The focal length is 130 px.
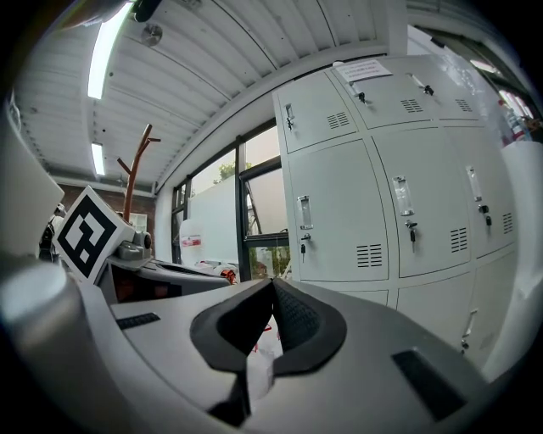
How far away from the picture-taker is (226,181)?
72.00 inches

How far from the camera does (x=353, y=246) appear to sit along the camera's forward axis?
12.45 inches

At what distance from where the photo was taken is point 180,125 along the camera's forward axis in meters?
1.540

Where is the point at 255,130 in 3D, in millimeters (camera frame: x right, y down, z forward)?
(-247, -1201, 1618)

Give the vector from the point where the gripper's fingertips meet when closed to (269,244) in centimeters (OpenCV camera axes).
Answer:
(-3.2, 24.5, 118.8)

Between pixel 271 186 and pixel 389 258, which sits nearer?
pixel 389 258

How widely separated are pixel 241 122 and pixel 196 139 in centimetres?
83.7

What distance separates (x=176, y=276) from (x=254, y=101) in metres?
1.840

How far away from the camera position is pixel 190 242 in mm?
1102

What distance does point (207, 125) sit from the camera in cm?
157.8

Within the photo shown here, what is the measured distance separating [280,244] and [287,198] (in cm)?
86.1

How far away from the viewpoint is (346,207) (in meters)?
0.337

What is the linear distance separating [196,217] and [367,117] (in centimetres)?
264.7

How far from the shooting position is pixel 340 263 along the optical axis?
0.329 metres

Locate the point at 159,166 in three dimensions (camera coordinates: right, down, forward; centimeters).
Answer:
(-274.1, -118.8, 239.4)

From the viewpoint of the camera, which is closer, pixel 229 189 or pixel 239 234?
pixel 239 234

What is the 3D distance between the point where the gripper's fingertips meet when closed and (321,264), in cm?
30.7

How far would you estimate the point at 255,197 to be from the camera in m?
1.596

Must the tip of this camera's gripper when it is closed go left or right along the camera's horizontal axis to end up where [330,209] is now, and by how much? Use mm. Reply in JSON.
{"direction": "right", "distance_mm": 176}

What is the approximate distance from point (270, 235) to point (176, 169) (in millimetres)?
2668

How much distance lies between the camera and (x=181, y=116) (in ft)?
4.587

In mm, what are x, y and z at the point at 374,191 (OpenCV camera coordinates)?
(280, -68, 298)

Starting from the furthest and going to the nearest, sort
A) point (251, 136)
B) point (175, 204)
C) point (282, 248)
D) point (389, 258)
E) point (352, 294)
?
point (175, 204), point (251, 136), point (282, 248), point (352, 294), point (389, 258)

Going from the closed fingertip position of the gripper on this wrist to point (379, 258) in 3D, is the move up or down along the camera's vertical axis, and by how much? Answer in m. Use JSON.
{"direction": "down", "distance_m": 0.060}

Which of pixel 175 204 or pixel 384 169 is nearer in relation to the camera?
pixel 384 169

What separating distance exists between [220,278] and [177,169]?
124.30 inches

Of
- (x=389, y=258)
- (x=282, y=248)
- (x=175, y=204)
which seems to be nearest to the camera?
(x=389, y=258)
